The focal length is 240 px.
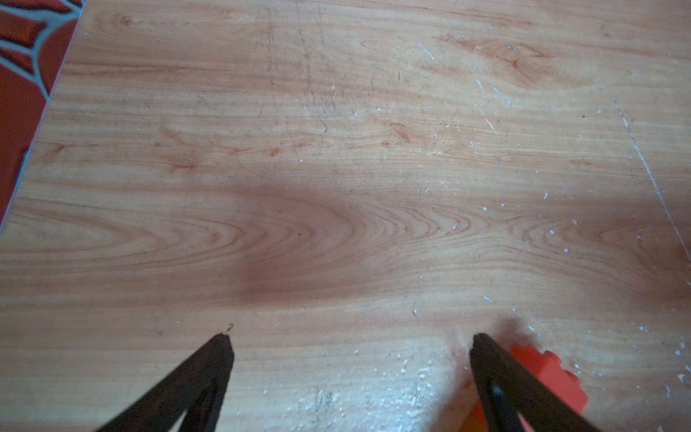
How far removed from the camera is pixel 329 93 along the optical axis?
0.741 feet

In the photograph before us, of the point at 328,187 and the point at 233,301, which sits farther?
the point at 328,187

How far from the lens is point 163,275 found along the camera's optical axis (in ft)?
0.56

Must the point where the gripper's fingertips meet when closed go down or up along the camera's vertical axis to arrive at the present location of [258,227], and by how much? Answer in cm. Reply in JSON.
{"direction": "up", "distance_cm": 3.7}

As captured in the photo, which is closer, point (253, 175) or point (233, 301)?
point (233, 301)

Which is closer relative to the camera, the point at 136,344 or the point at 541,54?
the point at 136,344

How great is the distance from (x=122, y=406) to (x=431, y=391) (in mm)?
199

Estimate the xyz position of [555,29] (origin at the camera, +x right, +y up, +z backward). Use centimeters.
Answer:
(24.4, 19.9, -28.5)

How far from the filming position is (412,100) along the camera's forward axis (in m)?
0.23

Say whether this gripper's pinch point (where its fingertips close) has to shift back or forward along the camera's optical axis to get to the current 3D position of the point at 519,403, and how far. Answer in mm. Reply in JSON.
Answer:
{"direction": "back", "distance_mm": 28}

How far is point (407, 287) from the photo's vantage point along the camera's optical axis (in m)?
0.19

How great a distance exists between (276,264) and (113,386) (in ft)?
0.39

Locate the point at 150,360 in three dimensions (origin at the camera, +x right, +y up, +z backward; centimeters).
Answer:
(-12.9, -9.2, -15.7)

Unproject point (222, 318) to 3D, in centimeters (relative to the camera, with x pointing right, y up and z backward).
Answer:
(-8.8, -7.1, -16.8)

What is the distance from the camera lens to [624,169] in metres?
0.24

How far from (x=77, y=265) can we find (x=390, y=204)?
0.23 m

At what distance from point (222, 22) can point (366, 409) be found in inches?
13.04

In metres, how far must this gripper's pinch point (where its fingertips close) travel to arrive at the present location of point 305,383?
0.10

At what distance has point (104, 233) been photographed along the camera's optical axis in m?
0.17

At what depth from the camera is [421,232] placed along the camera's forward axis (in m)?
0.20

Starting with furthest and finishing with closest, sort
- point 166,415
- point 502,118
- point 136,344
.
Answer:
point 502,118 > point 136,344 > point 166,415

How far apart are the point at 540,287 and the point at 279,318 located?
20.9 cm

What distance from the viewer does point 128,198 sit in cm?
18.1

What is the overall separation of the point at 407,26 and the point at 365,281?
0.824ft

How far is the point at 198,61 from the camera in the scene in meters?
0.22

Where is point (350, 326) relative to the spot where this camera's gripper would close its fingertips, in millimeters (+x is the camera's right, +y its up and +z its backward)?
(1, -29, -80)

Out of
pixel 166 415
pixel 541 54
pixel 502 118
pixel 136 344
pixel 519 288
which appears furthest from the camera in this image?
pixel 541 54
